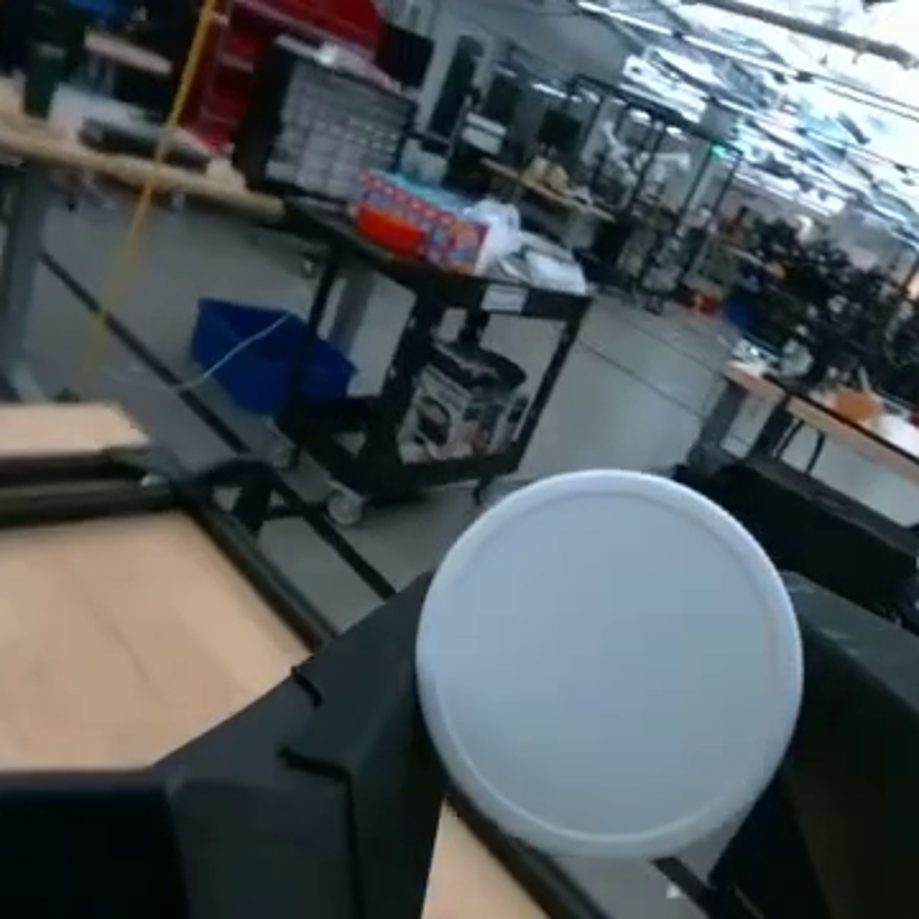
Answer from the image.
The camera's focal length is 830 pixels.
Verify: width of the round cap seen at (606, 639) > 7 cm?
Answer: no
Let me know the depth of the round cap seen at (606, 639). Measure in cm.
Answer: 8.2 cm
